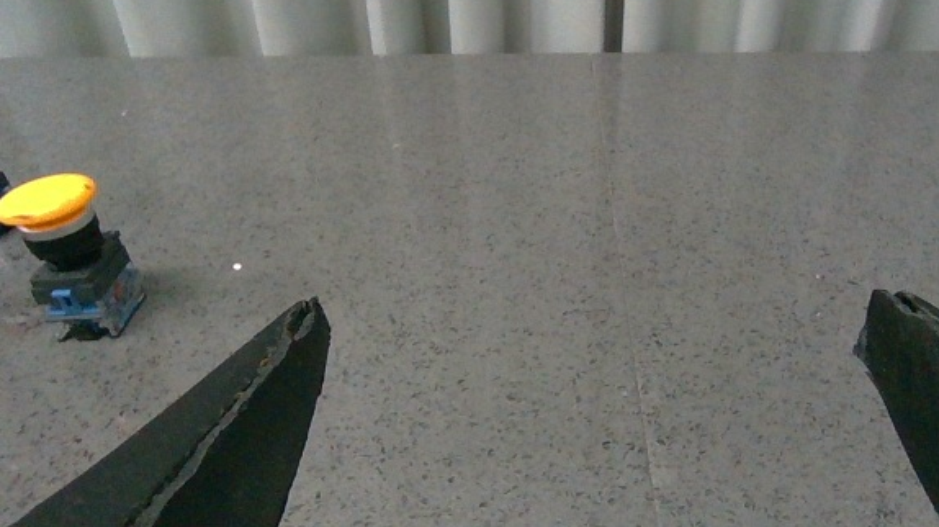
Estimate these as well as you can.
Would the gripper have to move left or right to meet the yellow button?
Left

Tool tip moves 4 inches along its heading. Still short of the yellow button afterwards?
Yes

